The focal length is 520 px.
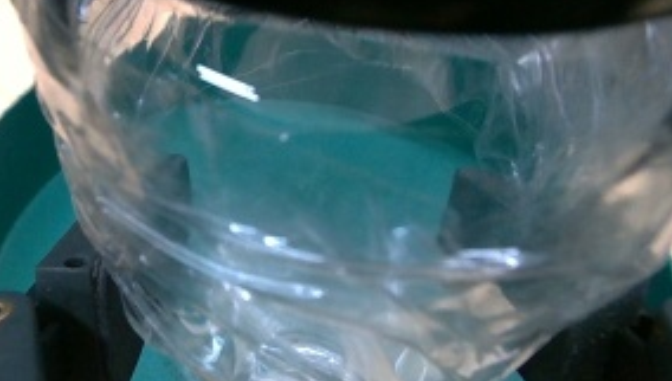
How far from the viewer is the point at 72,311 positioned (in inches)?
2.61

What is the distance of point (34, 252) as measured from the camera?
0.230 m

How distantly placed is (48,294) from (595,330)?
7.4 cm

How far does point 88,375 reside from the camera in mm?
69

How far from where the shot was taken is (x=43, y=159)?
24.4 centimetres

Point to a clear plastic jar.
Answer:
(360, 235)

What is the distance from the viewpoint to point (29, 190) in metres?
0.241

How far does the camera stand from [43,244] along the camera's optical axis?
0.765 feet

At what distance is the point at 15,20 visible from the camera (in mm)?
411

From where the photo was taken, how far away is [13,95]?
0.351 metres

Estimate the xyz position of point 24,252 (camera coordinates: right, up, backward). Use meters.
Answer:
(-0.148, -0.030, -0.229)

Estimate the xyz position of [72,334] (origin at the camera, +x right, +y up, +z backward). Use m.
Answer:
(-0.036, -0.020, -0.067)
